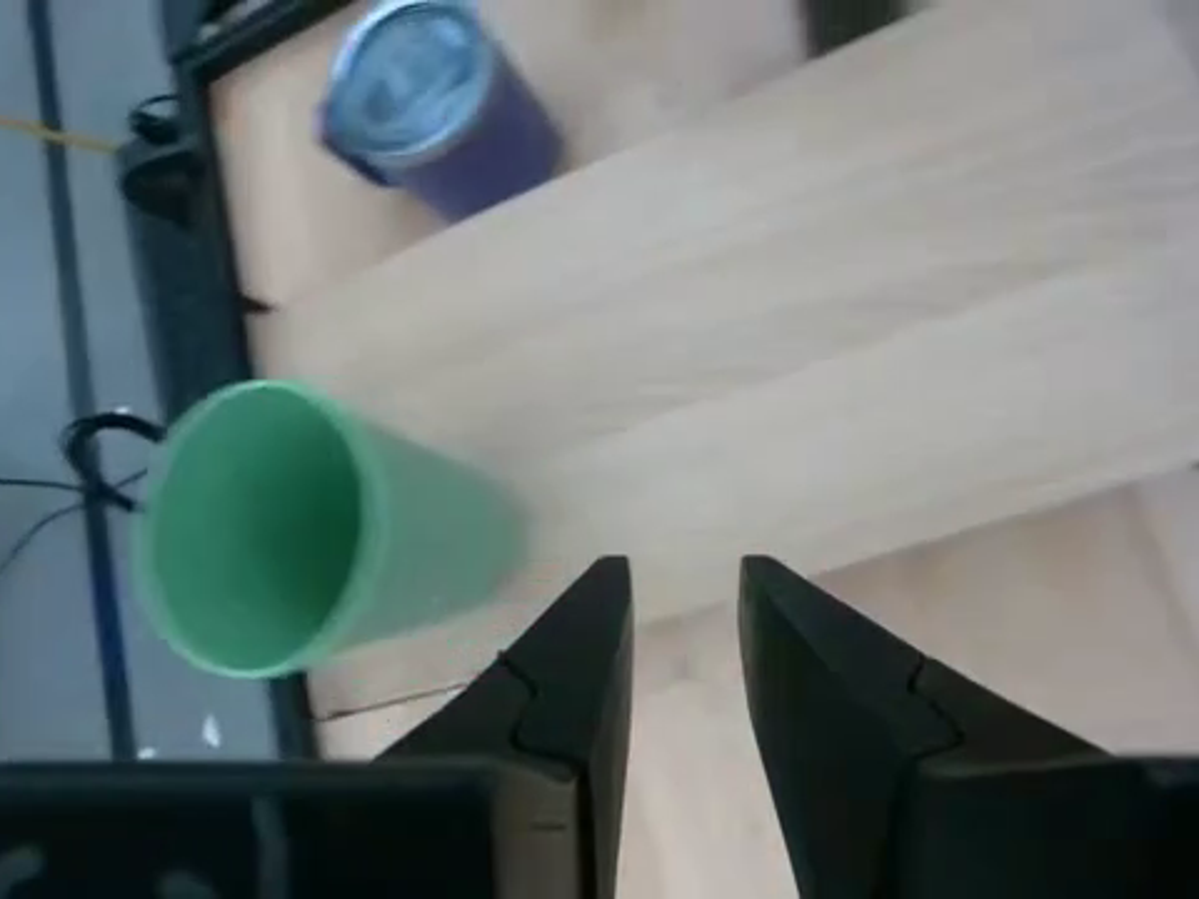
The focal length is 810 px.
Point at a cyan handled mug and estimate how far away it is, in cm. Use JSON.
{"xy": [325, 538], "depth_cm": 29.6}
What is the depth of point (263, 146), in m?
0.607
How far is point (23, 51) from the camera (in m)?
2.073
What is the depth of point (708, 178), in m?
0.329
